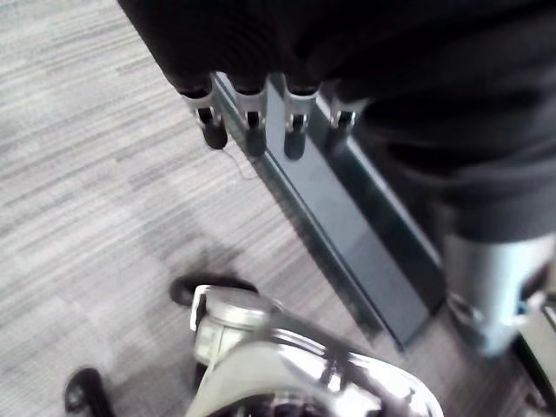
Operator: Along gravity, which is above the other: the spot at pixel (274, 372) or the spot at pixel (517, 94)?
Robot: The spot at pixel (517, 94).
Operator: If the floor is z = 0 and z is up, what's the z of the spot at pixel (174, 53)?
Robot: 55.2 cm.
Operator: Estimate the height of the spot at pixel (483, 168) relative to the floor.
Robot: 57.8 cm.
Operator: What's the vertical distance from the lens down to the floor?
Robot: 62.4 cm.
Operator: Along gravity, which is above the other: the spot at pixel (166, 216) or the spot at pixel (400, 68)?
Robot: The spot at pixel (400, 68).
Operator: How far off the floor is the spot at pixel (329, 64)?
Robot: 57.4 cm.
